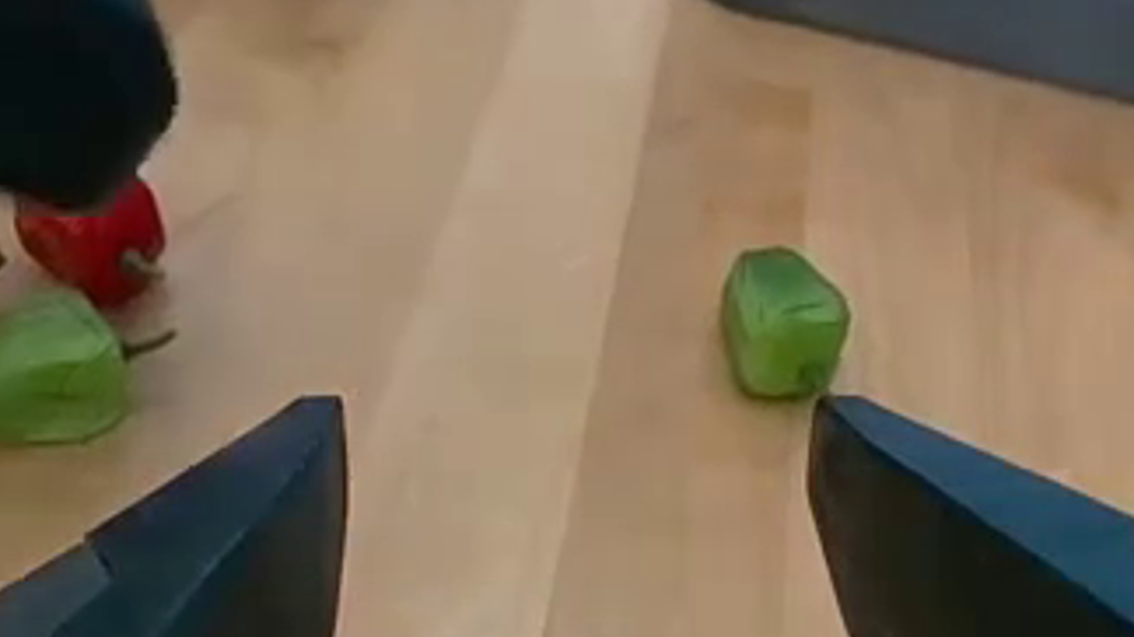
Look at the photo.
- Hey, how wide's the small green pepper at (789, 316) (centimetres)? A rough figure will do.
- Probably around 3 cm.
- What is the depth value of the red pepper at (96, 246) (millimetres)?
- I'd estimate 255 mm.
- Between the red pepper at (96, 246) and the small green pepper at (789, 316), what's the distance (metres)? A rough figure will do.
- ~0.16 m
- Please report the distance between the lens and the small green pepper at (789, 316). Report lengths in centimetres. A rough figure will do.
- Roughly 26 cm from the viewpoint.
